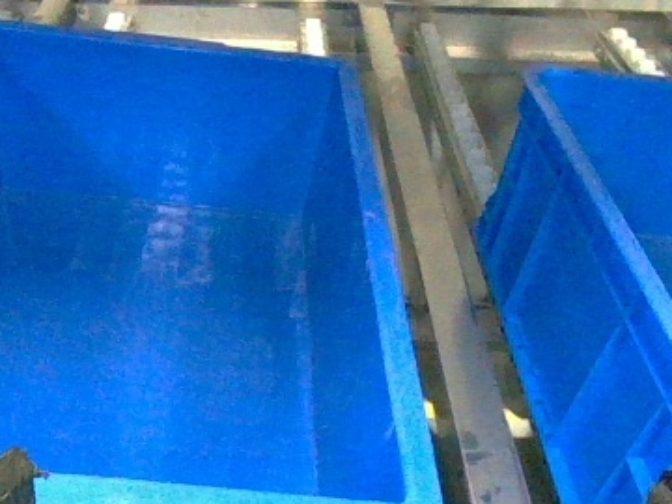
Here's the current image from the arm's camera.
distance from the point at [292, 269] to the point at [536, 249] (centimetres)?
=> 21.5
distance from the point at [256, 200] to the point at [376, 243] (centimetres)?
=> 28.2
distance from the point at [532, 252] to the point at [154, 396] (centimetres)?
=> 31.2
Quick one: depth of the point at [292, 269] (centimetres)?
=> 68.6
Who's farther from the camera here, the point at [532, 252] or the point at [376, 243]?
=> point at [532, 252]
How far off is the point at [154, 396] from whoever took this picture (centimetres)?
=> 54.2
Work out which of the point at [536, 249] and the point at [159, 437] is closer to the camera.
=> point at [159, 437]
